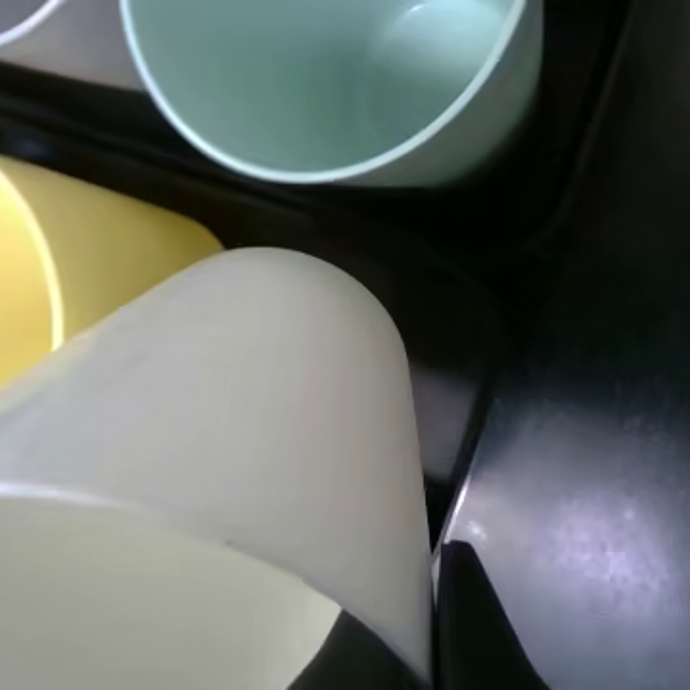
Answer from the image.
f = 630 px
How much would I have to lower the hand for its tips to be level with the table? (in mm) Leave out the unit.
84

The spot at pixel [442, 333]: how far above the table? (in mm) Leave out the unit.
0

